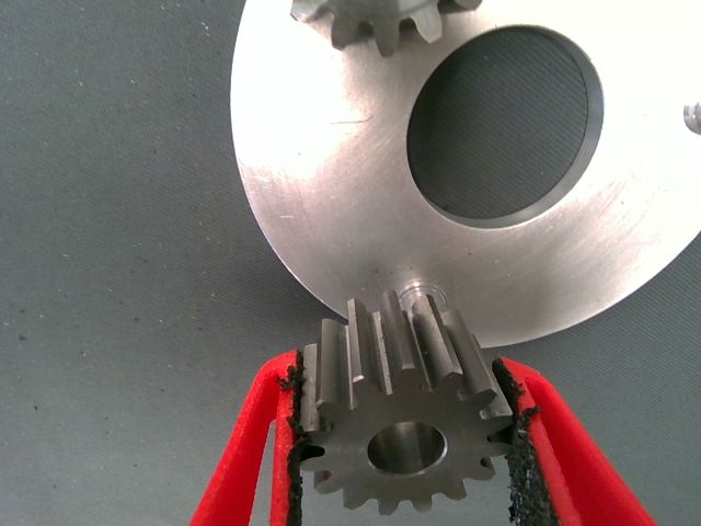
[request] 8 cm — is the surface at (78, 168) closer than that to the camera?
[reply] Nope.
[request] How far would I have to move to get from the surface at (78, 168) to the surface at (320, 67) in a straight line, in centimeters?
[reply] 7.2 cm.
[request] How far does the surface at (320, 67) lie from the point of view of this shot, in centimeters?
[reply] 10.1 cm.
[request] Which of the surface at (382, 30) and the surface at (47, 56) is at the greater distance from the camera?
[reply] The surface at (47, 56).
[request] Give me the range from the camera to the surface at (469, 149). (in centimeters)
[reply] 11.8 cm.
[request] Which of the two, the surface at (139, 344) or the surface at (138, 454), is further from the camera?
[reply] The surface at (138, 454).
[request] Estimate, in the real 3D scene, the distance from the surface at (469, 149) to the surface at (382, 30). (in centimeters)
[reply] 5.2 cm.
